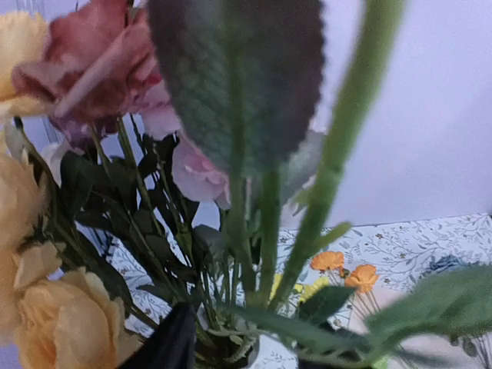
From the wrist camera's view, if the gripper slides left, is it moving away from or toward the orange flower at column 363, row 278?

away from

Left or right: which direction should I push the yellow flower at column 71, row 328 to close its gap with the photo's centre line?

right

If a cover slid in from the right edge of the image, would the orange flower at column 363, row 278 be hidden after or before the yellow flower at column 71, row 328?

before

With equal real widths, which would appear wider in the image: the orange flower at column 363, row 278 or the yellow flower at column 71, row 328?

the yellow flower

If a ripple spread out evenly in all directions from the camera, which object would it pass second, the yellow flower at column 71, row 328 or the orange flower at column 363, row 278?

the orange flower

